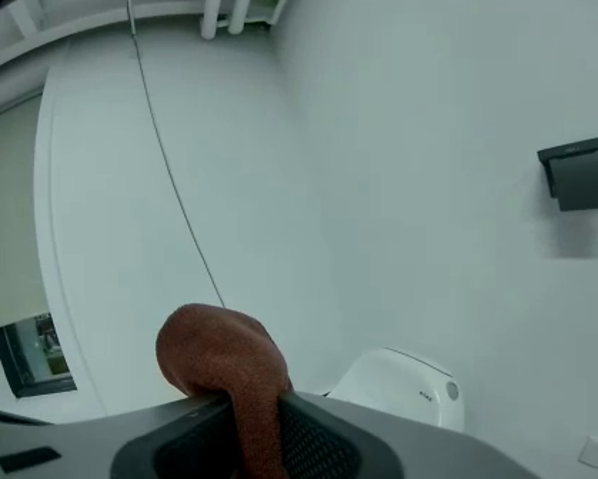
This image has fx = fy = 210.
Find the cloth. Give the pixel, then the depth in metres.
(216, 349), 0.08 metres
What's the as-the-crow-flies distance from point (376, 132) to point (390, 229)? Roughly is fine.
~0.40 metres
